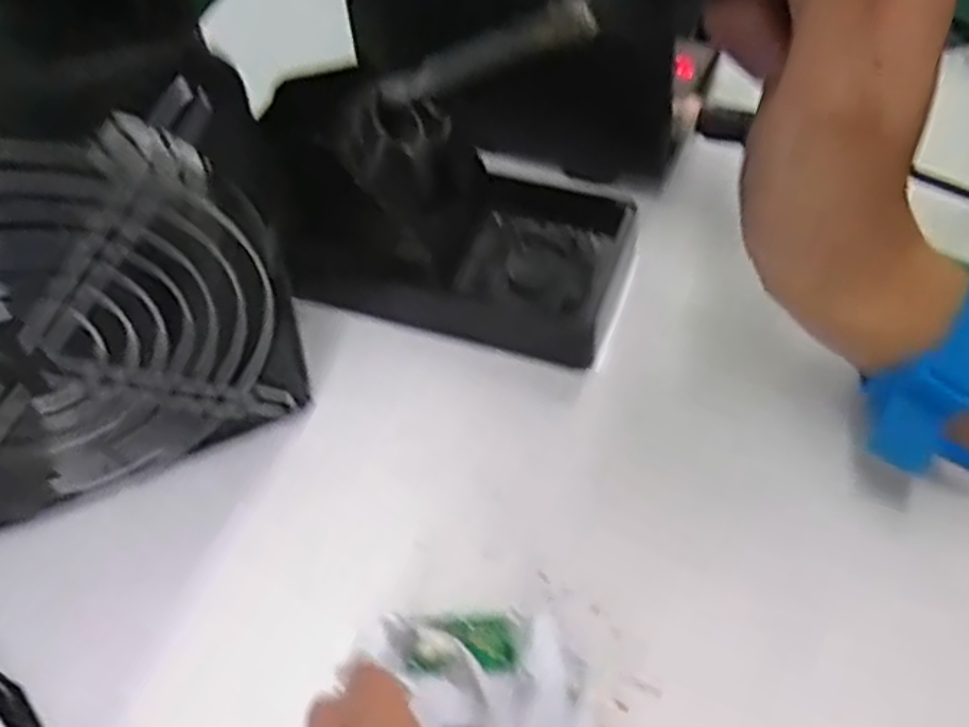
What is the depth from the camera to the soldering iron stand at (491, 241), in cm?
33.5
